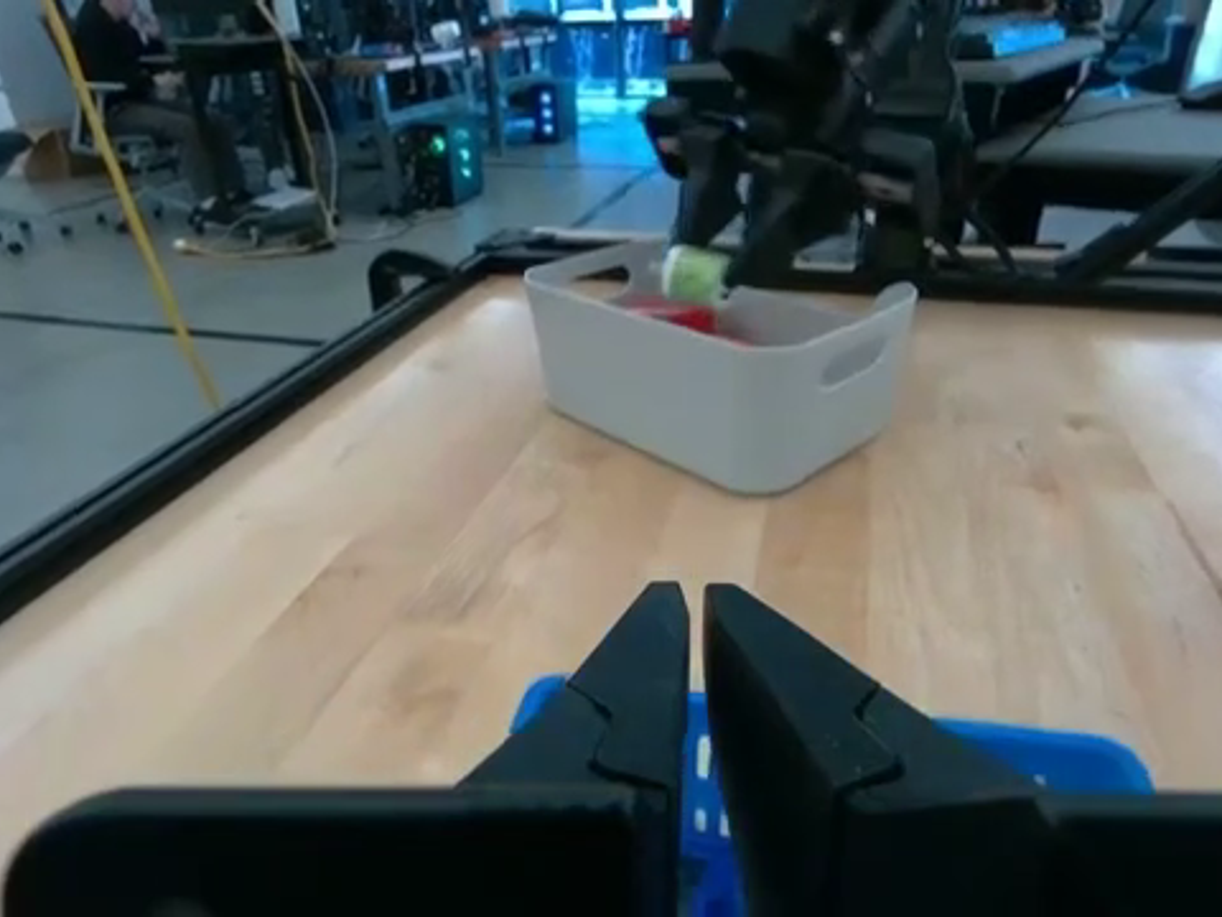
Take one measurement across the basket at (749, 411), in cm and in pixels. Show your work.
Actual size ≈ 20.2 cm
Edges: (538, 341), (892, 400)
Apparent size = √((892 - 538)² + (400 - 341)²) = 359 px
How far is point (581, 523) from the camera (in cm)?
40.2
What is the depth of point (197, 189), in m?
4.576
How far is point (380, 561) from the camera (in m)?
0.379
